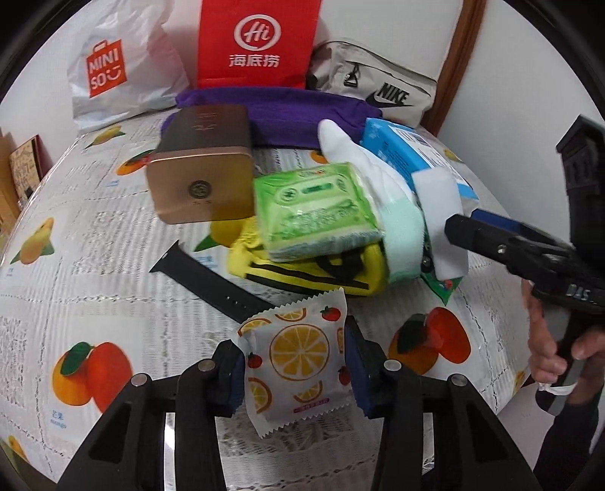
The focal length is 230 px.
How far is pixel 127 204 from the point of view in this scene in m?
0.174

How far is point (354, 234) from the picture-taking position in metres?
0.131

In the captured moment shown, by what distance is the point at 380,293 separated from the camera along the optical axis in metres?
0.169

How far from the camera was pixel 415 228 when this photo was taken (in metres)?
0.145

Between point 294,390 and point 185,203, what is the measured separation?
14.9cm

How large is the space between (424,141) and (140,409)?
36.6cm

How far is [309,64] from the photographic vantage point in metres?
0.384

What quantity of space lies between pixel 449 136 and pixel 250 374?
33.84 inches

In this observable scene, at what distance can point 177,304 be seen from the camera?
13.3 centimetres

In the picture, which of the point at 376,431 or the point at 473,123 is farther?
the point at 473,123

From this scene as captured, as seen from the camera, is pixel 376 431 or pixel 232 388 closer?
pixel 232 388

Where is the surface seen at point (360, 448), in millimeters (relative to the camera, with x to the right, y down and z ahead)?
(36, 108, 100)

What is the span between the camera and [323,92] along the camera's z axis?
0.385 metres

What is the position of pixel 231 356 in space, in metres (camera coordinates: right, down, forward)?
(-0.026, 0.037, 0.084)

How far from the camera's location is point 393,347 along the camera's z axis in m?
0.144

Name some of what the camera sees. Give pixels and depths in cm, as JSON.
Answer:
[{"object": "packet", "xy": [297, 361], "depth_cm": 9.8}]

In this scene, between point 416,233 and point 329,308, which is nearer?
point 329,308

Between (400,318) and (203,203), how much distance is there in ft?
0.566
